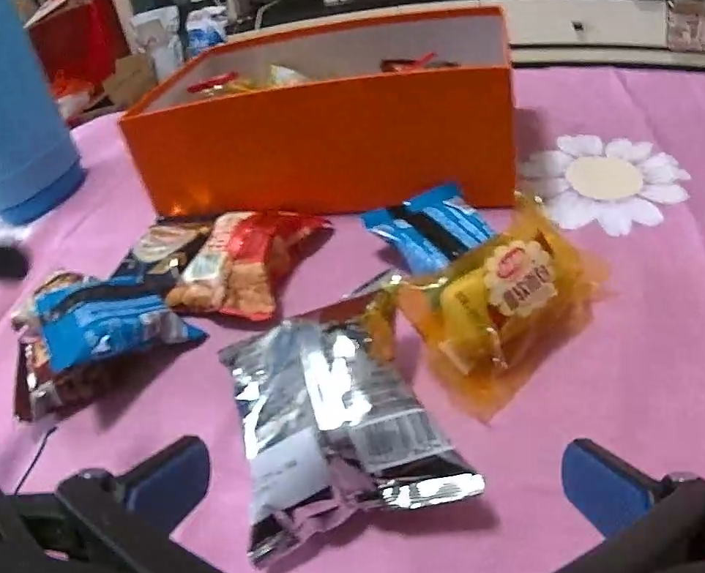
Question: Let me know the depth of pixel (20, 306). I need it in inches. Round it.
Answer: 14in

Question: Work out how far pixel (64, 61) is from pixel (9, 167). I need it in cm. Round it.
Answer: 163cm

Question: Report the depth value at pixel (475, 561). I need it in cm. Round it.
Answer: 19cm

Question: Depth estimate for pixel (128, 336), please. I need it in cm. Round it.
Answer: 29cm

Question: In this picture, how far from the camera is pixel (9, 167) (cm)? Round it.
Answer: 50cm

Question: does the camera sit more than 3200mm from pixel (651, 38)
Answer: No

